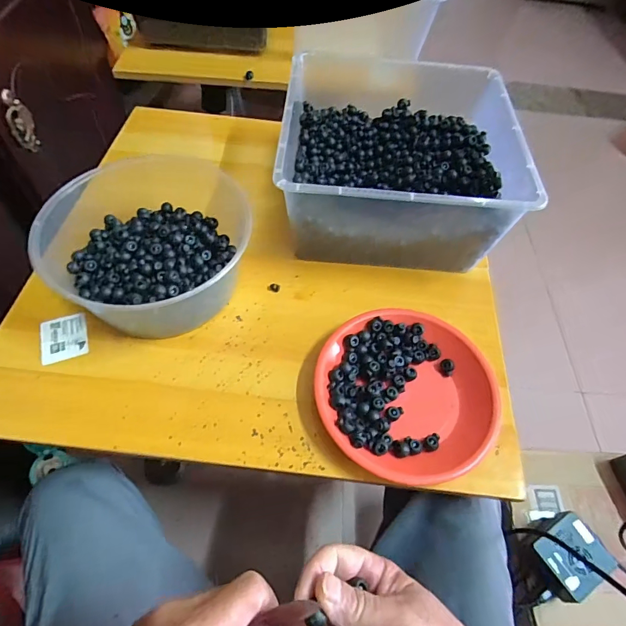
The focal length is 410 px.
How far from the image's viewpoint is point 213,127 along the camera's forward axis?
729 mm

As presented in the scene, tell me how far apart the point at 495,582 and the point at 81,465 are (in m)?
0.468

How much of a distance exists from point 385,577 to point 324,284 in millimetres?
335

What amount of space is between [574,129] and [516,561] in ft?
5.080

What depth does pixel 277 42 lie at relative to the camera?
0.811 metres

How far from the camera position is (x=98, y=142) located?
0.782m

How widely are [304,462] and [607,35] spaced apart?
2.064 meters

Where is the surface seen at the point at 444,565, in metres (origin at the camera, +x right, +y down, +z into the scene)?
(0.138, 0.266, 0.437)

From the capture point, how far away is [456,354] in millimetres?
479

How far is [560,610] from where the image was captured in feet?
1.651

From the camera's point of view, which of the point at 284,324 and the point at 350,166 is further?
the point at 350,166

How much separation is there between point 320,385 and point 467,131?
1.352ft

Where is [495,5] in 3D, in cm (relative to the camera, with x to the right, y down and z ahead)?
(93.3, -157.0, 211.3)

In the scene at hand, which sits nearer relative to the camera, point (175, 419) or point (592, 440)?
point (175, 419)

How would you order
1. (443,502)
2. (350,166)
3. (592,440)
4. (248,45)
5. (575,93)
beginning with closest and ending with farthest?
1. (443,502)
2. (350,166)
3. (248,45)
4. (592,440)
5. (575,93)

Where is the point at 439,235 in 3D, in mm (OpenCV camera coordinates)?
(154, -94, 506)

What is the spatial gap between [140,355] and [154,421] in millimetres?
82

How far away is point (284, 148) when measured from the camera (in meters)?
0.465

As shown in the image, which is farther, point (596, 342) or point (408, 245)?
point (596, 342)

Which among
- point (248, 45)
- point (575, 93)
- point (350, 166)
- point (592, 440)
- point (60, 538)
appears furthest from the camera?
point (575, 93)

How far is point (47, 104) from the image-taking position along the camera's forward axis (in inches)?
25.05

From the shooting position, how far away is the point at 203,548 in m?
0.804

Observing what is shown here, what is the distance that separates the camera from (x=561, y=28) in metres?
1.839
